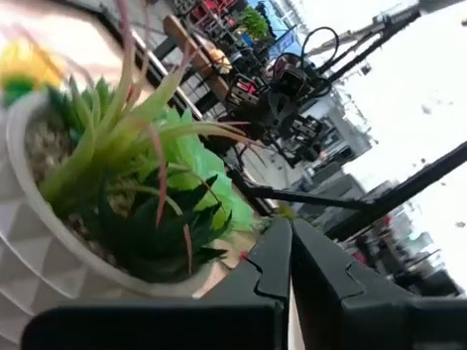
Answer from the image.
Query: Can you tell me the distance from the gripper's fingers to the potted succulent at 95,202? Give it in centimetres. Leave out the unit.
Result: 8.1
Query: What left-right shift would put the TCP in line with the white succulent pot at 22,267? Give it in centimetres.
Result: 10.1 to the left
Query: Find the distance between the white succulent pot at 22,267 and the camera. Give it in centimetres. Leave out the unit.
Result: 11.9
